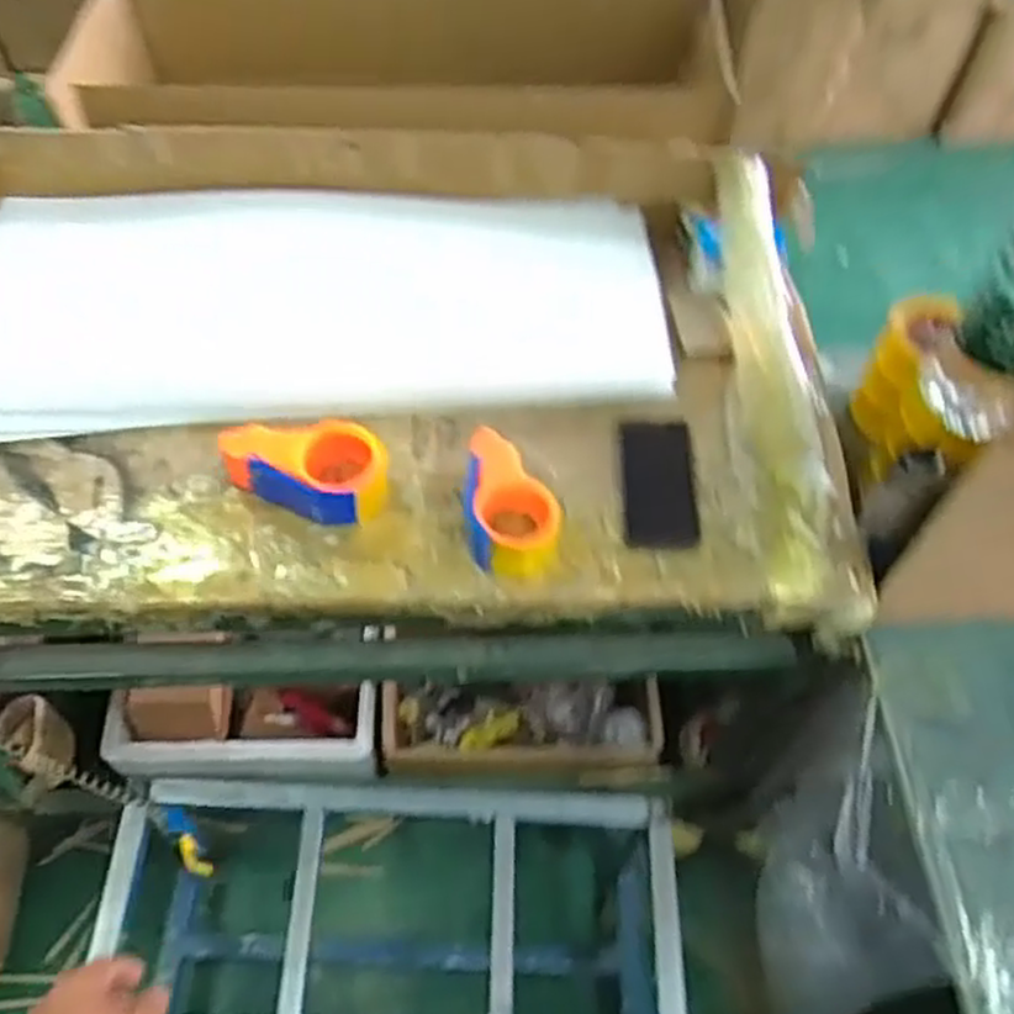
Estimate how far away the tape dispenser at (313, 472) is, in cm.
97.8
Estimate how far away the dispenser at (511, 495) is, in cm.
96.6
